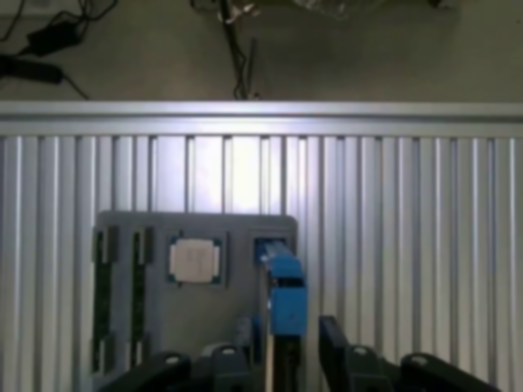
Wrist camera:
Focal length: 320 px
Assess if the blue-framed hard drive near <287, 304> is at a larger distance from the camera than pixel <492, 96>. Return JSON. {"answer": false}
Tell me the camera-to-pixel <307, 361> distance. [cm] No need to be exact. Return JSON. {"answer_cm": 33}
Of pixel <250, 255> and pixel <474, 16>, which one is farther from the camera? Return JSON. {"answer": "pixel <474, 16>"}
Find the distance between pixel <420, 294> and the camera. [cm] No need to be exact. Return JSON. {"answer_cm": 33}
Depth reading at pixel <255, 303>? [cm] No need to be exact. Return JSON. {"answer_cm": 33}
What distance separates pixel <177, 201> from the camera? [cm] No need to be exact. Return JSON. {"answer_cm": 34}
